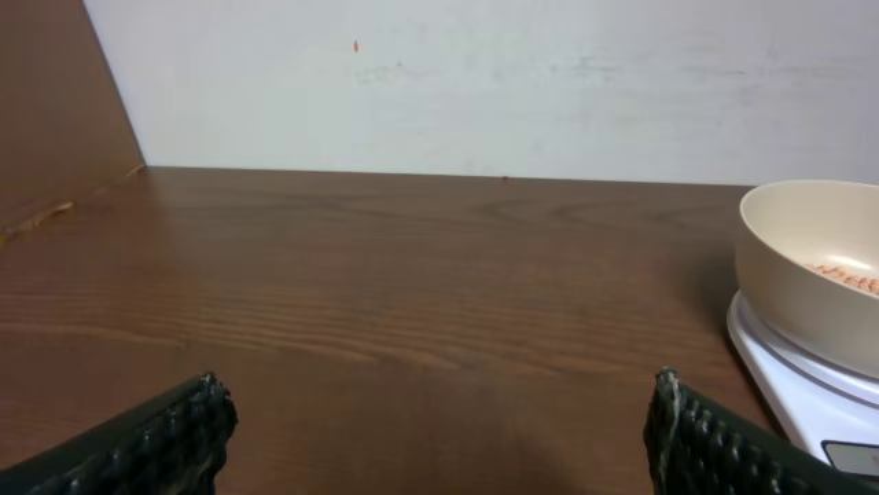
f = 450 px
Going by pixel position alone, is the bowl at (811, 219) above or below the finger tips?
Above
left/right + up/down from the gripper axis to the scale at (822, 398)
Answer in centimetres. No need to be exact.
Right: 23 centimetres; down: 12 centimetres
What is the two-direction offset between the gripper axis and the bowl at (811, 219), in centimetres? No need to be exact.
Right: 29 centimetres; down: 6 centimetres
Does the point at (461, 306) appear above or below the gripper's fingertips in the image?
Above
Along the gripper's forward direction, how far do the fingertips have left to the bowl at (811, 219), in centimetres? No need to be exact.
25 centimetres
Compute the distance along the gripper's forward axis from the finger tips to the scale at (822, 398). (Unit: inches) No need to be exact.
5 inches
